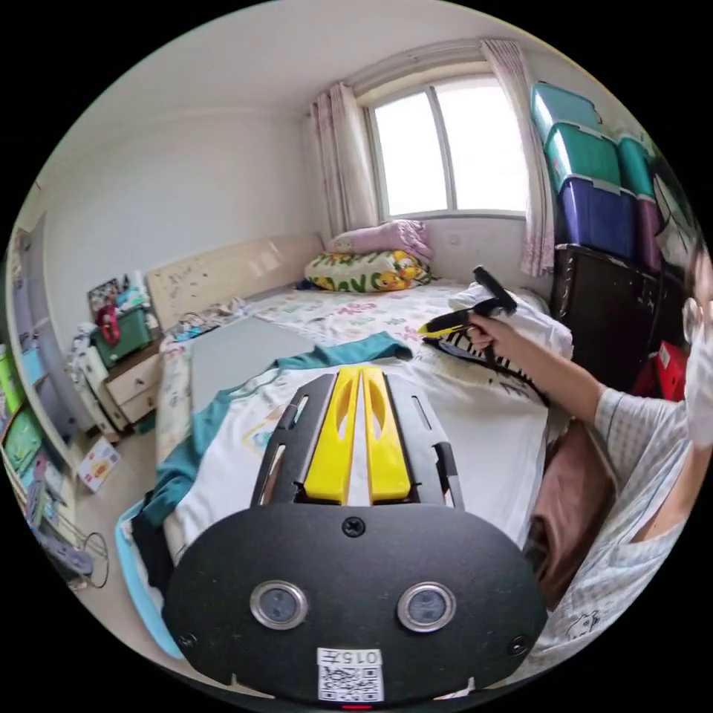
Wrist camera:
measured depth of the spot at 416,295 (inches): 57
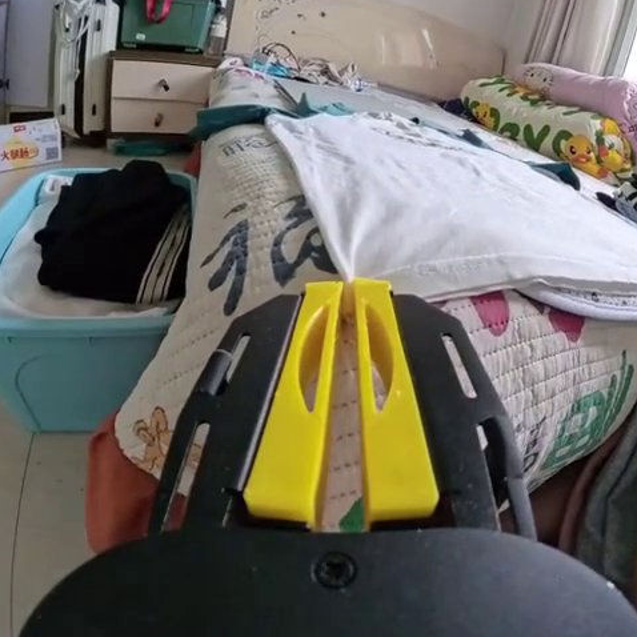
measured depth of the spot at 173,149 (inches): 79
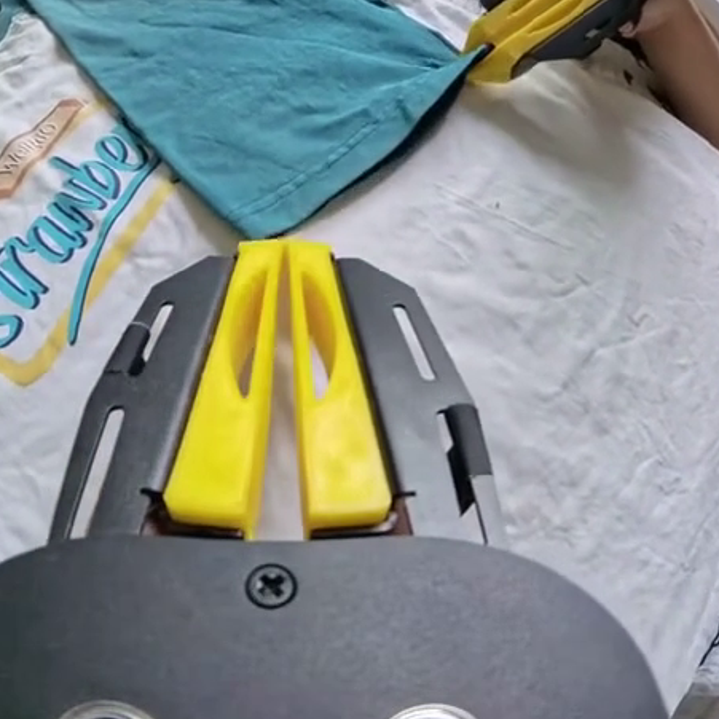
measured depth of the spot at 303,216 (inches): 10
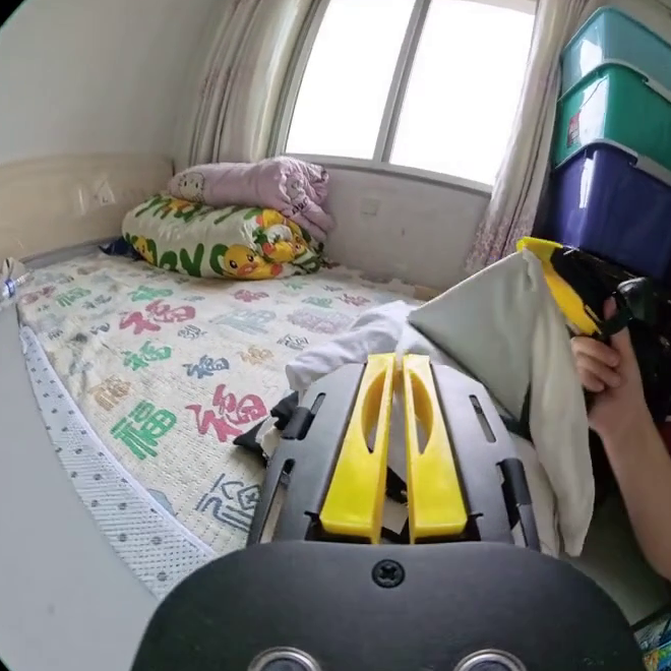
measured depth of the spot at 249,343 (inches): 36
